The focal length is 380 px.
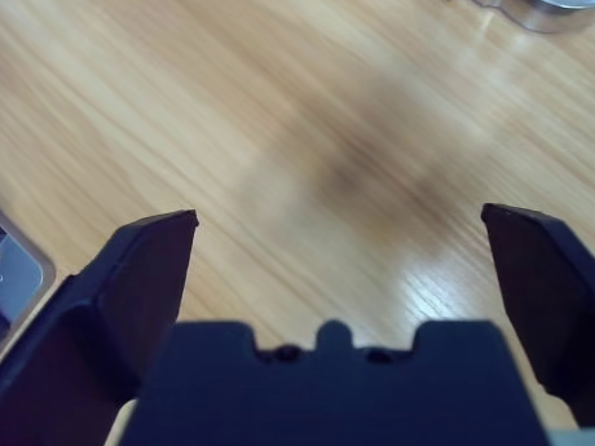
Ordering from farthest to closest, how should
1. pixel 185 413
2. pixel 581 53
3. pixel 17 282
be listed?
pixel 17 282 > pixel 581 53 > pixel 185 413

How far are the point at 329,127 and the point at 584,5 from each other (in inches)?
5.34

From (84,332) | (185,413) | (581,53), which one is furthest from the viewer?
(581,53)

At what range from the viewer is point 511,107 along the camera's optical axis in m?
0.20

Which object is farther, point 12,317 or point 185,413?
point 12,317

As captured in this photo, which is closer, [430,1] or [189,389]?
[189,389]

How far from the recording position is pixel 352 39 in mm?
217

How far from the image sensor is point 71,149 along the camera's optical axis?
9.95 inches

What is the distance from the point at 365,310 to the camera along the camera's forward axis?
0.21 m

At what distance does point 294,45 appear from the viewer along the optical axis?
0.733 ft

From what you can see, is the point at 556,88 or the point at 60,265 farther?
the point at 60,265

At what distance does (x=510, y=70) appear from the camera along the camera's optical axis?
0.651 ft

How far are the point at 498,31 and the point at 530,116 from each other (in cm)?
4.9

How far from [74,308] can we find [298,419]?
5.0 cm

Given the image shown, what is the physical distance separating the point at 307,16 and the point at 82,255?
198mm

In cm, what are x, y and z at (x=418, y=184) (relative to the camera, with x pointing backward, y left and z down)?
(-20.8, -6.7, -2.2)

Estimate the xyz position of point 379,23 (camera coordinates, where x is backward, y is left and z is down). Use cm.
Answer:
(-21.3, -4.6, -11.1)

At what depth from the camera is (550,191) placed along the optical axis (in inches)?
7.62

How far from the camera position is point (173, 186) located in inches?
9.38

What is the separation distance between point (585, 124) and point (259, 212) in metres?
0.18

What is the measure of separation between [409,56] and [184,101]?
13.3cm

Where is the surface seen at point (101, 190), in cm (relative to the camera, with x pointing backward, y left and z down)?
(-24.8, 12.0, -2.0)

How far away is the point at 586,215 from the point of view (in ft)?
0.62
